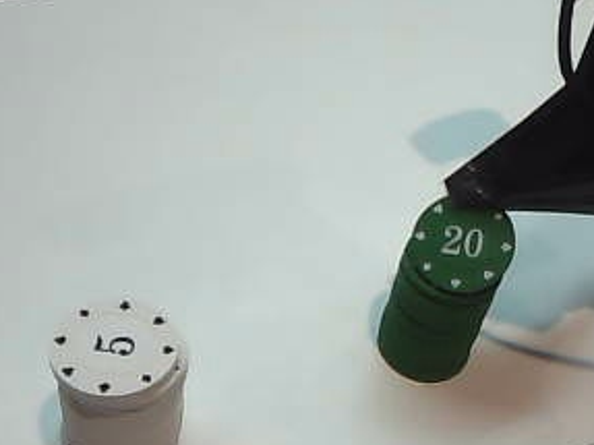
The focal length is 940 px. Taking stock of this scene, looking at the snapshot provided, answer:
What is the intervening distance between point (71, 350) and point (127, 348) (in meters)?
0.016

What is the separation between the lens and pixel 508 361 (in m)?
0.379

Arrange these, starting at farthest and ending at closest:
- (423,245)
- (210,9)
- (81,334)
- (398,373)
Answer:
(210,9) → (398,373) → (423,245) → (81,334)

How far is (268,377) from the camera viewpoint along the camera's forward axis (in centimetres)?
36.3

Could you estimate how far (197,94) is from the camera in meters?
0.481

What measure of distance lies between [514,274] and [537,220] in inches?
1.60

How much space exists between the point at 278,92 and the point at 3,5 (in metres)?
0.147

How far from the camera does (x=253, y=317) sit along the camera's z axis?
1.258ft

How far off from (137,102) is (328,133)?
0.092 m

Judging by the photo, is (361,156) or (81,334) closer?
(81,334)

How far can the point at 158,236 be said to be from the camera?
1.347 ft

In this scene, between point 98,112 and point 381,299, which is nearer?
point 381,299

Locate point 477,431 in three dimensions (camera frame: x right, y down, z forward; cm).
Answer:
(6.9, 8.1, 35.4)

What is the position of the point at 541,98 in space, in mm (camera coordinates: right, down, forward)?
(135, -70, 511)

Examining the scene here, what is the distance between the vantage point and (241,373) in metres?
0.364

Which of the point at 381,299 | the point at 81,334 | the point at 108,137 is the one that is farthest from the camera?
the point at 108,137

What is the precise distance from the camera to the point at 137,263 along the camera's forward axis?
1.308 feet

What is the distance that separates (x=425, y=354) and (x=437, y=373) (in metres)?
0.013

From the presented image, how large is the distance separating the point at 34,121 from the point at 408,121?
178 millimetres

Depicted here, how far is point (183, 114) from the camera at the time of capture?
468mm

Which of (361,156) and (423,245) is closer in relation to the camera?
(423,245)

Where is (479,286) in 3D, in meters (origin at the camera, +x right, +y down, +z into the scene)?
(0.065, 0.023, 0.331)

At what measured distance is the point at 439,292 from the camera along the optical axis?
334 millimetres
